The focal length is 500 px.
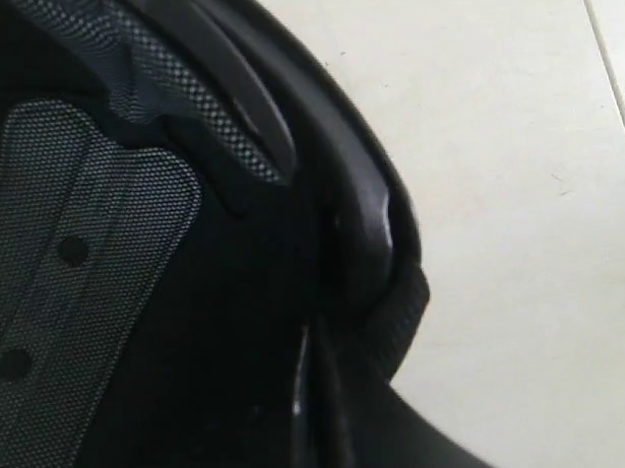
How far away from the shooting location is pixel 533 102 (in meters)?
0.328

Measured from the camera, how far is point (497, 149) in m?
0.316

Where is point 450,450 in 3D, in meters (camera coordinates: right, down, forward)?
(0.018, 0.028, 0.068)

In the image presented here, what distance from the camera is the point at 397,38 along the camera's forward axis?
0.310m

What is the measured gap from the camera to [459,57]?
31.9 cm

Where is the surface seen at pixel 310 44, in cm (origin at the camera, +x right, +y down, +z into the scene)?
(-0.1, -11.3, 29.5)

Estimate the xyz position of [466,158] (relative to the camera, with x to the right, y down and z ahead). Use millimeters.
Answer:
(96, -47, 310)

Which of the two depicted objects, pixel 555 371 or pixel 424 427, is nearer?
pixel 424 427

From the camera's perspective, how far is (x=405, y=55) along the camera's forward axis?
0.310m

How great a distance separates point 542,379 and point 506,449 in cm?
4.6

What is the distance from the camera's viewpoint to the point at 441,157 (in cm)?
30.6

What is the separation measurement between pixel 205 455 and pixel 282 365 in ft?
0.091

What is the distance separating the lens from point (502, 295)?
0.995 feet

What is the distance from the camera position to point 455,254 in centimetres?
30.0

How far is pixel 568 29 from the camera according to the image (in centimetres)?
34.3

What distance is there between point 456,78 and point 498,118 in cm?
3.7

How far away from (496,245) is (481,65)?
0.384 feet

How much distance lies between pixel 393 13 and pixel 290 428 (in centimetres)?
29.6

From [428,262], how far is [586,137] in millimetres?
146

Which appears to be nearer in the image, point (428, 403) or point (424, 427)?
point (424, 427)
